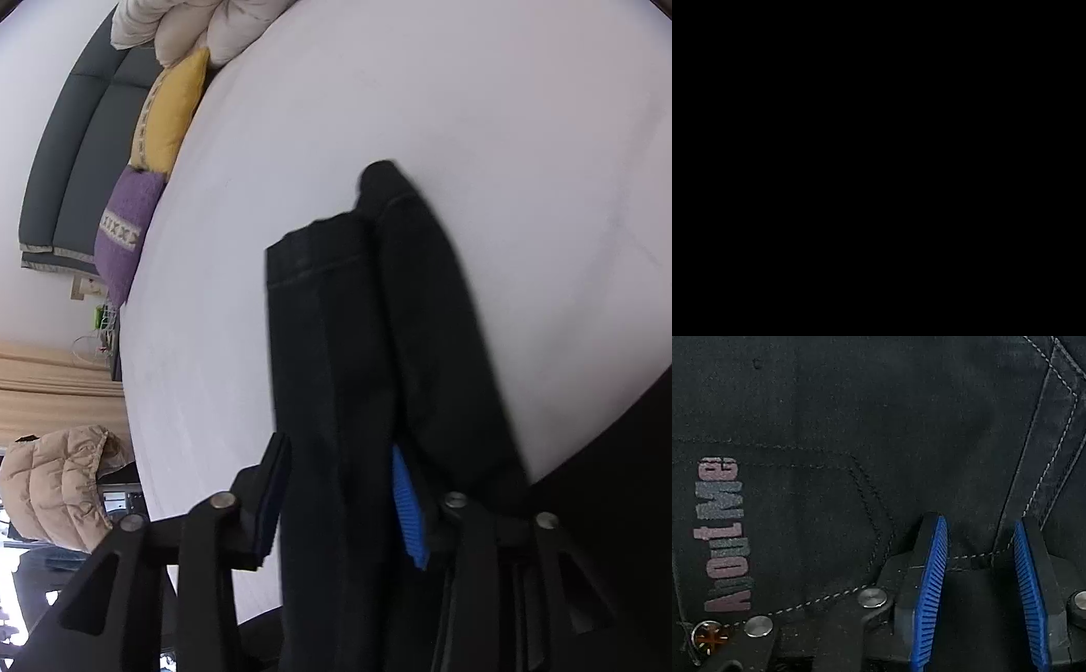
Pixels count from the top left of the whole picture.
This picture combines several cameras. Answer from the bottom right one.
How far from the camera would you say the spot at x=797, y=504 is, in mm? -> 110 millimetres
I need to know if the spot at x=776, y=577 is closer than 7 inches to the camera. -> yep
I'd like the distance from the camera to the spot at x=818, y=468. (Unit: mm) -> 113 millimetres
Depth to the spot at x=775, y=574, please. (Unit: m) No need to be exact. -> 0.10 metres
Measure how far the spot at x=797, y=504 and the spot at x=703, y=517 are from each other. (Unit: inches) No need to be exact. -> 1 inch
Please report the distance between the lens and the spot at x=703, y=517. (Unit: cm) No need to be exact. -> 10 centimetres
